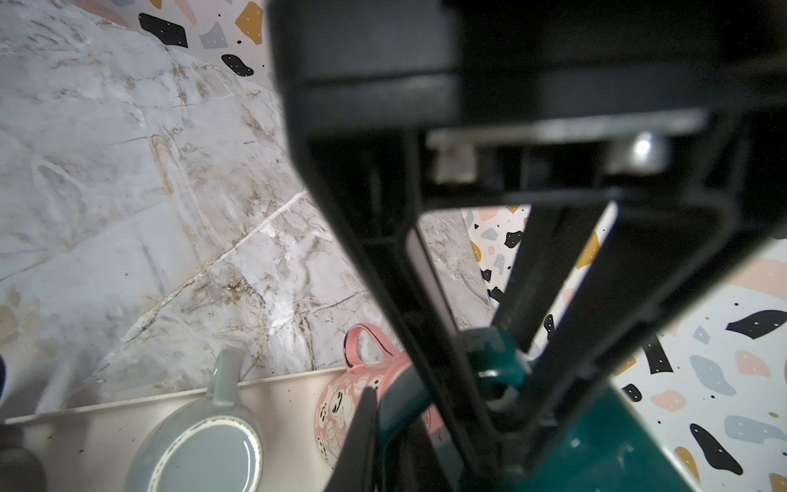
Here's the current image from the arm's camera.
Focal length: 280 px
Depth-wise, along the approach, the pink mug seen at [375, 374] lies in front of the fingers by 98 millimeters.
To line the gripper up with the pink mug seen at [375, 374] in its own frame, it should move 8 millimeters to the left and 108 millimeters down.
